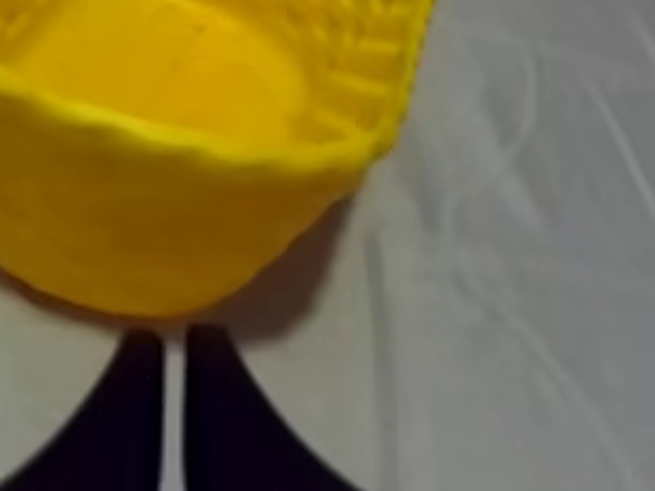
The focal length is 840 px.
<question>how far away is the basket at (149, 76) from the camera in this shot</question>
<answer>0.371 m.</answer>
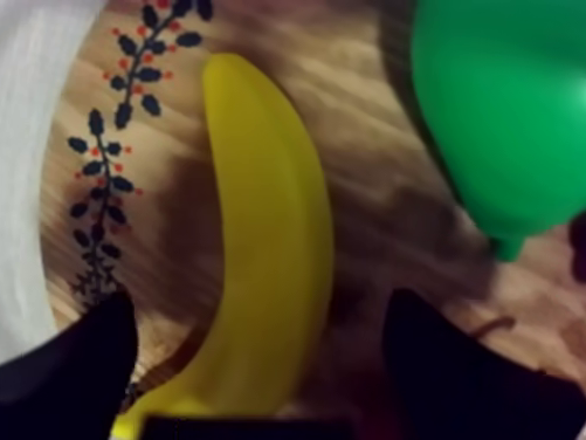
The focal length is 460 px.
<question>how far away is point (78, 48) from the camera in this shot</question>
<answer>0.123 m.</answer>
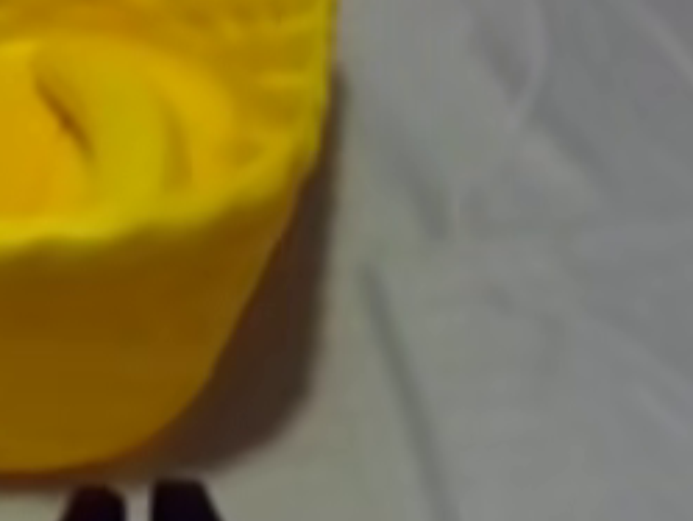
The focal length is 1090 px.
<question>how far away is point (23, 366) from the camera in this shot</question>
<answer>0.232 m.</answer>
